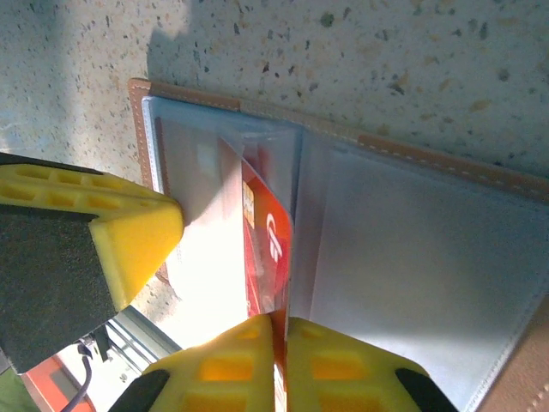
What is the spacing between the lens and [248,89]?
10.6 cm

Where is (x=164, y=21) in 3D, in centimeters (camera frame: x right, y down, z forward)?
(-3.9, -6.7, 11.8)

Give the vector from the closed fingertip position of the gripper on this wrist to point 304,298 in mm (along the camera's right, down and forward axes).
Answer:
(9, -3, 27)

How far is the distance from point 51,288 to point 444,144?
114 mm

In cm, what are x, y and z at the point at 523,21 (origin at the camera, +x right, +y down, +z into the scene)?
(4.5, -3.4, 6.1)

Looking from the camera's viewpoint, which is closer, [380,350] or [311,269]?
[380,350]

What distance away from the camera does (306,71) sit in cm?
9.1

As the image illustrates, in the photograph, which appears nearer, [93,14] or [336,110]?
[336,110]

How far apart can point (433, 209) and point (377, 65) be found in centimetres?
3.7

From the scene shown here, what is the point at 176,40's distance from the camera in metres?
0.118

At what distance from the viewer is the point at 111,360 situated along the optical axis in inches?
13.72

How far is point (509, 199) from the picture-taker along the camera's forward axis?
0.071 metres

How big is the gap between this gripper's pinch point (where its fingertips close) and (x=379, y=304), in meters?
0.031

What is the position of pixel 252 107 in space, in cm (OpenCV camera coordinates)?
(-0.7, -3.3, 10.7)

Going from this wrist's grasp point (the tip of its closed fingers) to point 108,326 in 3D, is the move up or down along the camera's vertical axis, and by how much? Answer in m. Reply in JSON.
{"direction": "down", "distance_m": 0.076}

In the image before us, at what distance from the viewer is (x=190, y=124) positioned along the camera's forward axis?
0.385 ft

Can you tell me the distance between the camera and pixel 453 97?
2.83 inches

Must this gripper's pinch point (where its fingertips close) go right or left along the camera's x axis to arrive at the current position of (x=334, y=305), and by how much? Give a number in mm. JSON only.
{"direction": "right", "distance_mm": 18}

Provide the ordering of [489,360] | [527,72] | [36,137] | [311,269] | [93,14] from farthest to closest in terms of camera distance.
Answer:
[36,137]
[93,14]
[311,269]
[489,360]
[527,72]

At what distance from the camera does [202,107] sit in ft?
0.386

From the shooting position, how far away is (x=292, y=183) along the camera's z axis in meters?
0.101

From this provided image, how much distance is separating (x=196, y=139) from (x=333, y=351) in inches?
3.20

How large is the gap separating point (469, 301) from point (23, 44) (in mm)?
258

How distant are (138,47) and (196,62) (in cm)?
3.5

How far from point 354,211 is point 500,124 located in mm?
40

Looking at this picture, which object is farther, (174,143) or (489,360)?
(174,143)

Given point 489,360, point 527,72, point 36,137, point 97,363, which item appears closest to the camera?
point 527,72
